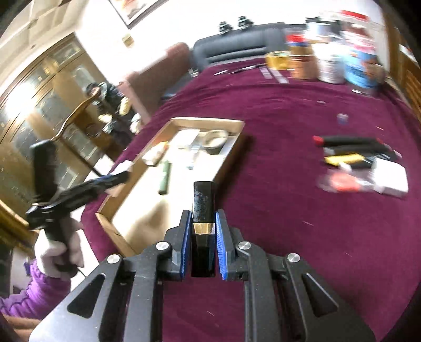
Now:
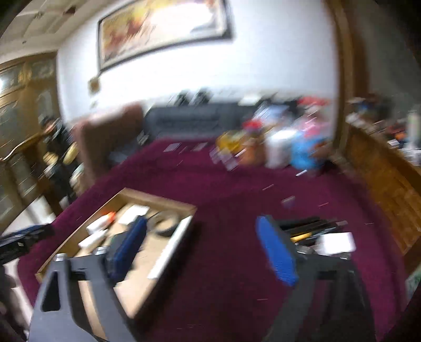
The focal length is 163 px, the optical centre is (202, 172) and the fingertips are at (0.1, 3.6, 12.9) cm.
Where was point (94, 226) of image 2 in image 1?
[150, 156]
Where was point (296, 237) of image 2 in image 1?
[349, 157]
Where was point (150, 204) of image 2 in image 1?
[200, 126]
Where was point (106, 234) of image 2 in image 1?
[161, 161]
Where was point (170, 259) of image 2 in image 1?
[218, 172]
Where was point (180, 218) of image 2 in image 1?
[229, 134]
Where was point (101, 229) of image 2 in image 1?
[157, 158]
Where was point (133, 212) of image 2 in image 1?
[185, 136]
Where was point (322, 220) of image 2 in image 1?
[378, 144]
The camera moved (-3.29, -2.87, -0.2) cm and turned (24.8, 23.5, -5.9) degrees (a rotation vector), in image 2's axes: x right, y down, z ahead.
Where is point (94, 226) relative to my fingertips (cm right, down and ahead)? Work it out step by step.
In image 1: (150, 156)
Lens distortion: too large to triangulate
Depth ~ 26.2 cm
Right of the camera ~ -21.7 cm
Down from the camera ~ 10.8 cm
From the fingertips = (right, down, depth) - fingertips = (-21.7, 10.8, 26.2) - (0.1, 3.6, 12.9) = (-21.8, 7.2, 13.3) cm
Would closing now pinch that exact spot? no
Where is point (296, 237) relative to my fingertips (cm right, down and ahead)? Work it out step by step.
In image 1: (349, 157)
Lens distortion: too large to triangulate
Depth ~ 22.9 cm
Right of the camera ~ 16.4 cm
Down from the camera ~ 11.2 cm
From the fingertips = (right, down, depth) - fingertips = (16.4, 11.2, 22.9) - (0.1, 3.6, 12.9) = (16.3, 7.6, 10.0) cm
Would closing now pinch that exact spot? no
